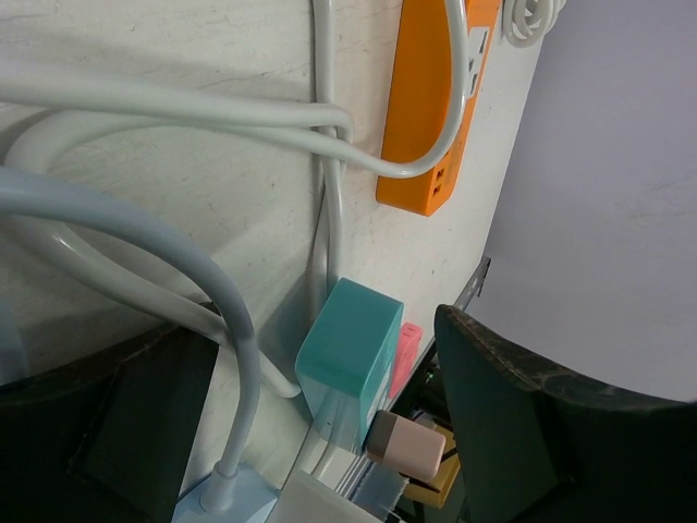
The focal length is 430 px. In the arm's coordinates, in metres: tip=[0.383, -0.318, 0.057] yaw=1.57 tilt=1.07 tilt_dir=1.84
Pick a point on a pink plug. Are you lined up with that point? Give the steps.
Pink plug: pixel (410, 335)
Where the gripper would land if it went straight down: (247, 281)
Offset right in the picture ≈ 0.178 m
Offset up in the picture ≈ -0.186 m
Picture right, in the arm's axes = (cos(yaw), sin(yaw)) = (cos(1.57), sin(1.57)) = (0.001, 1.000)
Picture up, in the arm's axes = (-sin(yaw), cos(yaw)) = (-1.000, 0.001)
Move = offset right × picture right + offset up × picture up = 0.178 × (0.001, 1.000) + (-0.186) × (-1.000, 0.001) = (0.186, 0.178) m
New position = tip + move = (0.383, -0.318) + (0.186, 0.178) = (0.569, -0.140) m
Length of the move = √(0.186² + 0.178²) = 0.257 m
Lined up (within 0.02 m)? 0.257 ≥ 0.02, so no
